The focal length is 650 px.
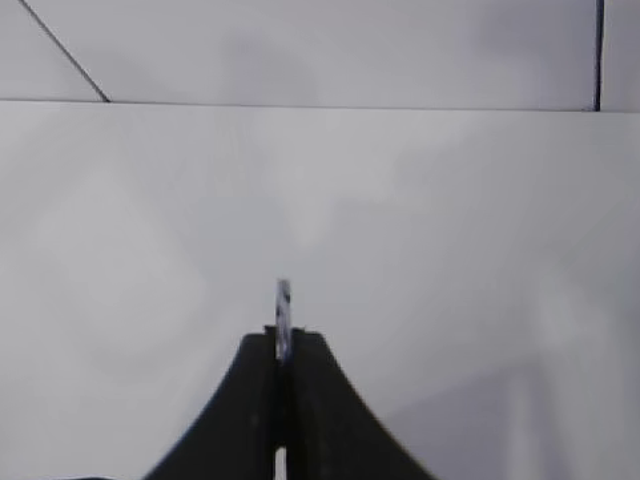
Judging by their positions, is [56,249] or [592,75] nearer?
[592,75]

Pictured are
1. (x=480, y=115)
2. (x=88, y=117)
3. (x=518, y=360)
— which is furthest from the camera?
(x=88, y=117)

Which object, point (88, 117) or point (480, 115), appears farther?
point (88, 117)

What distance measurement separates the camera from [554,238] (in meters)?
0.38

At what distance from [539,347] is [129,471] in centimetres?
24.2

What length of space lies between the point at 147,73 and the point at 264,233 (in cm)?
18.9

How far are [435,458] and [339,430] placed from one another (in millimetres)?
264

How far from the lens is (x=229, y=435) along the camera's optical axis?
8.2cm

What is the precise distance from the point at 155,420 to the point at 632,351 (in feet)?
0.87

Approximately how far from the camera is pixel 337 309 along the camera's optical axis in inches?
15.61

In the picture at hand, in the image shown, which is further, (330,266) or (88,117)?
(88,117)

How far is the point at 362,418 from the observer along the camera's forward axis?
88mm

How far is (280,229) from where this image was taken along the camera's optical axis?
1.466ft

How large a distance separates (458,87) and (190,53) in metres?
0.20

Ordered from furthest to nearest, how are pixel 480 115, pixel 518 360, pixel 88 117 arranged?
1. pixel 88 117
2. pixel 480 115
3. pixel 518 360

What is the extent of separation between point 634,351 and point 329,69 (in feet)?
0.86

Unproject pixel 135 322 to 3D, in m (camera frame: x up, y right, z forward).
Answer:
(-0.057, -0.127, 0.443)

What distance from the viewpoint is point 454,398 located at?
34.2cm

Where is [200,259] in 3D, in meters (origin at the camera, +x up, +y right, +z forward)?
(-0.014, -0.084, 0.455)

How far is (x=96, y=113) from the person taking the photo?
58.9 cm

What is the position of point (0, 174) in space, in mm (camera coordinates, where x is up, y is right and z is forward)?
(60, -293, 588)

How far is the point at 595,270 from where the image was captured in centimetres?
35.9

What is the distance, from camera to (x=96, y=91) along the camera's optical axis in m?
0.58
